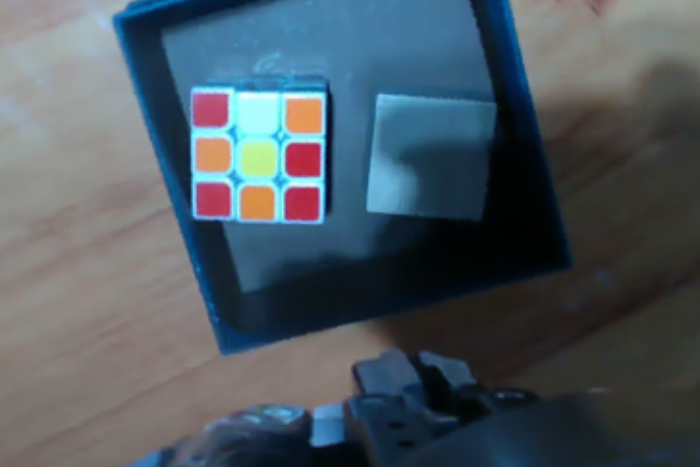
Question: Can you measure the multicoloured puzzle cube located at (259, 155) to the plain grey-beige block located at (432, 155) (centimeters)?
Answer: Roughly 7.1 cm

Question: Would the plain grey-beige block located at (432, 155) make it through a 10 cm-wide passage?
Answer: Yes

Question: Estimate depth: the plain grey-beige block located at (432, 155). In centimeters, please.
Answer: Roughly 35.8 cm

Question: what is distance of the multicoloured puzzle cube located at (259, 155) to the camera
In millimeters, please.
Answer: Roughly 356 mm

